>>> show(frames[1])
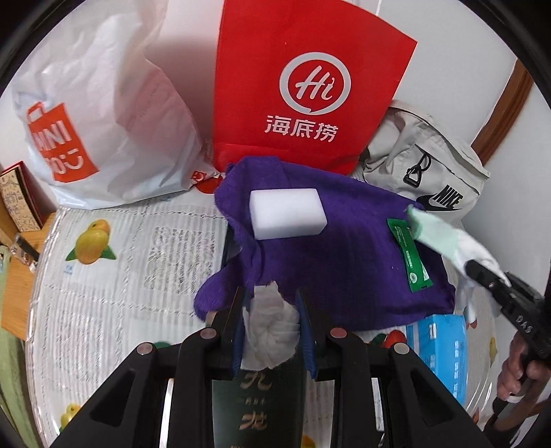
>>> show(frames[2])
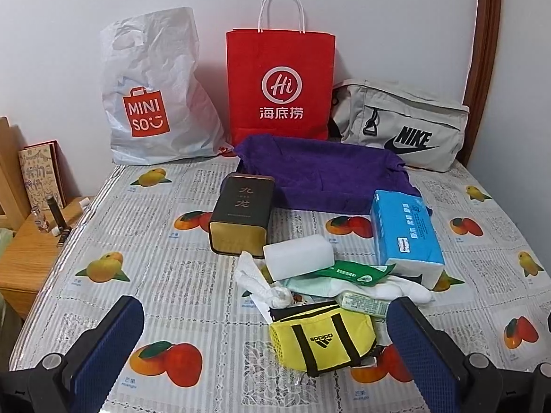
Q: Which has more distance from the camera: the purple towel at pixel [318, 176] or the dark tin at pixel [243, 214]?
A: The purple towel
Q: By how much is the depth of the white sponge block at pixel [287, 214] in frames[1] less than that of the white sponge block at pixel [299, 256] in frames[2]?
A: 124 mm
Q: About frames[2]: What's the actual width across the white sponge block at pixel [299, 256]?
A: 47 mm
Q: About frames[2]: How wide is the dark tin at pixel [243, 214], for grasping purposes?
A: 78 mm
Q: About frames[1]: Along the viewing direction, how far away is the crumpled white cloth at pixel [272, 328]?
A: 103 mm
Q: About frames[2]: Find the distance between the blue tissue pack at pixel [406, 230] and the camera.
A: 372 mm
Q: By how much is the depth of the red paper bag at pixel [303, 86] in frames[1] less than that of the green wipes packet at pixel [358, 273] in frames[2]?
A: 133 mm
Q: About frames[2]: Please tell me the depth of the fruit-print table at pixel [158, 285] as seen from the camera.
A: 364 mm
